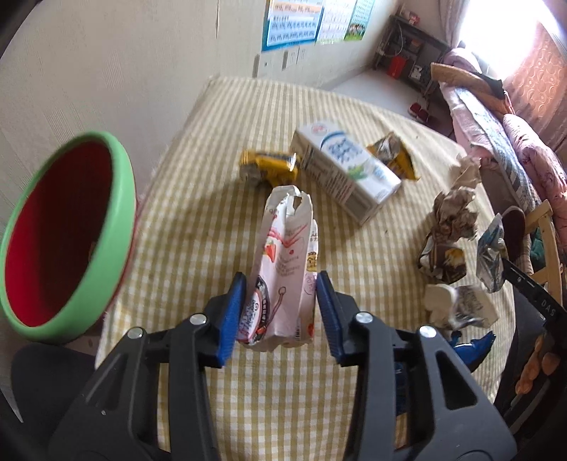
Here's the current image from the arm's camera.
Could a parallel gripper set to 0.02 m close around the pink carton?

no

